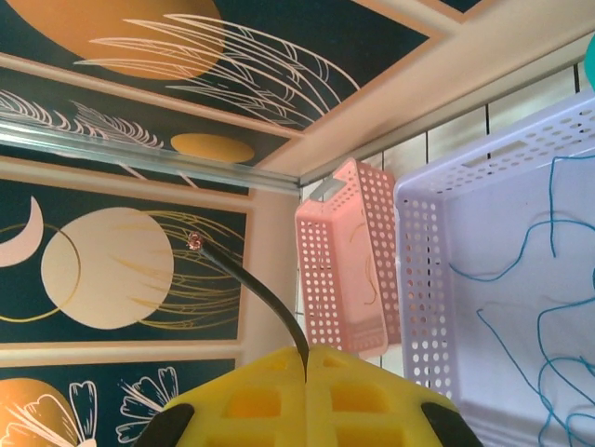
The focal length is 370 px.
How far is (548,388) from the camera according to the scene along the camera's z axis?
14.08 inches

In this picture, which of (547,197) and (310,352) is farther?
(547,197)

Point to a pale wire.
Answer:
(372, 279)

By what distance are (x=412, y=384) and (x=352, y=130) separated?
63.0 centimetres

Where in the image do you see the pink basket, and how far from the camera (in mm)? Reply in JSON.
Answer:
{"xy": [317, 270], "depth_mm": 695}

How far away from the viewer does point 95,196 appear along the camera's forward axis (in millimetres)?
773

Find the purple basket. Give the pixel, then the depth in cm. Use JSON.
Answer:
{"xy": [418, 279], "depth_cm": 45.9}

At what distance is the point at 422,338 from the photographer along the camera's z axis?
440 millimetres

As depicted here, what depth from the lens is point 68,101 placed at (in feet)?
1.98

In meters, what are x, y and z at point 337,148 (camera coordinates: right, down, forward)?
(0.081, -0.160, 0.745)

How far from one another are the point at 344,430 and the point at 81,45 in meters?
0.55

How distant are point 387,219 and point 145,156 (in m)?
0.56

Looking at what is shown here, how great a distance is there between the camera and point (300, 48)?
43.9 cm

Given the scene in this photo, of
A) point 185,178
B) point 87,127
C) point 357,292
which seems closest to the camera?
point 357,292

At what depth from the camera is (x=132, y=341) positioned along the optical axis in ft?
2.54

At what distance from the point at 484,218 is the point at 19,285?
2.657 feet

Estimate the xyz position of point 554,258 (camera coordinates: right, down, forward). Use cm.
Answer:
(25.9, 3.1, 36.6)

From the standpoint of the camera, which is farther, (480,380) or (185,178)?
(185,178)

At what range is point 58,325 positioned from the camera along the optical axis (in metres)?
0.72

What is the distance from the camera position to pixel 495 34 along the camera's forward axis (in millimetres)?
393
